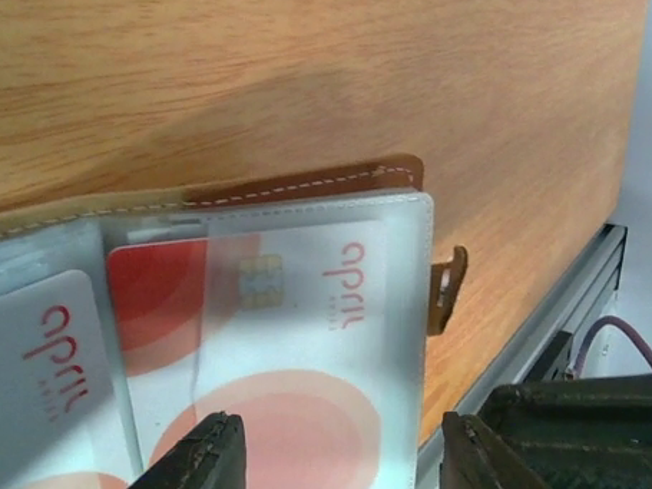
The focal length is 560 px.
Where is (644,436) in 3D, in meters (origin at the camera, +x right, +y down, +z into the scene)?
(0.065, 0.039, 0.112)

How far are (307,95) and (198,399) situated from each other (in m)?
0.079

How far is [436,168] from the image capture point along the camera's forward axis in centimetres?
21.1

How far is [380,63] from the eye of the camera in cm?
16.8

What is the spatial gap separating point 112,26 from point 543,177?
0.896 ft

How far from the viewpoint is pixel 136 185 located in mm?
111

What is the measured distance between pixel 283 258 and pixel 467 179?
0.146 meters

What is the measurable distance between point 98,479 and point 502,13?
0.721 ft

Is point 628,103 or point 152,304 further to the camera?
point 628,103

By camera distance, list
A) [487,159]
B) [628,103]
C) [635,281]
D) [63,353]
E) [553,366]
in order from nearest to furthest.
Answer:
[63,353] → [487,159] → [553,366] → [628,103] → [635,281]

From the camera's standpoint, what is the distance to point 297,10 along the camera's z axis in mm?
136

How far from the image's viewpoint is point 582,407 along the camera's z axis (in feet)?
0.365

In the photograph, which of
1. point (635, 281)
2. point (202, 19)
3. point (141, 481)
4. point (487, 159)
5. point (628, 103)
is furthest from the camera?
point (635, 281)

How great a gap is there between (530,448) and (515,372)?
0.852 ft

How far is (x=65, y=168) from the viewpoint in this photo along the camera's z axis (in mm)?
99

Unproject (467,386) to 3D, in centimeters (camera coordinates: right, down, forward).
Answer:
(7.4, 7.4, 29.2)

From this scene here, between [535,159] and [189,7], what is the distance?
23.5 cm

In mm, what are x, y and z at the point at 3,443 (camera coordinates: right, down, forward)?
(-51, 31, 88)

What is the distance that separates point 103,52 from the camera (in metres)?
0.100

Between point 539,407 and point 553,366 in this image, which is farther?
point 553,366

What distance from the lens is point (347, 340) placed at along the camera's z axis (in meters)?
0.120

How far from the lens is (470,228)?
0.817 feet
